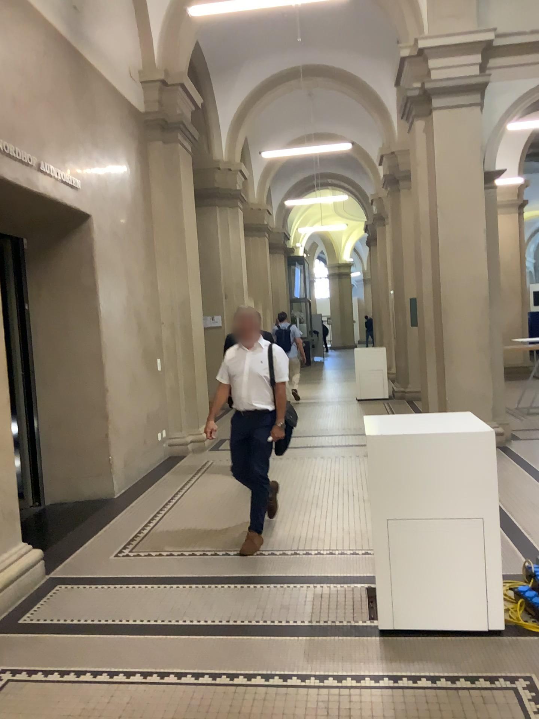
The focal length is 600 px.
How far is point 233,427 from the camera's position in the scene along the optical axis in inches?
175

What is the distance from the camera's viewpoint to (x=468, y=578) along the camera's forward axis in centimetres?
289

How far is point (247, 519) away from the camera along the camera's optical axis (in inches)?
184

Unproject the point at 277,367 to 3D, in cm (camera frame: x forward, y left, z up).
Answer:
(432, -7, -12)

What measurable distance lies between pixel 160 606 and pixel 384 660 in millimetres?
1324

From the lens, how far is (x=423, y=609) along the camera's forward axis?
2926 millimetres

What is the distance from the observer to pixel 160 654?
2879 mm

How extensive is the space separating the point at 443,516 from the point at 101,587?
216cm

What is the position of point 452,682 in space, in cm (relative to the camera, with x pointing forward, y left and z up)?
(255, -78, -141)

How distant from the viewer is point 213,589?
358cm

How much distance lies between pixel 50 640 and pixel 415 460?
2.07 metres

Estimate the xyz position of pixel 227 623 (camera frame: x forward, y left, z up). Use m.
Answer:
(3.14, 0.21, -1.43)

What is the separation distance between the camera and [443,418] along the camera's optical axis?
10.5 feet

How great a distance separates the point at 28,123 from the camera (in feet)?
14.5

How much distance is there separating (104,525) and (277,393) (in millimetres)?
1879

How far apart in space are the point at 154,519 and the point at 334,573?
1.81m

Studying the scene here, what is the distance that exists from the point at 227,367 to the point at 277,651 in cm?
208

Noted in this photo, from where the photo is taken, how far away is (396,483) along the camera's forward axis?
2908 millimetres
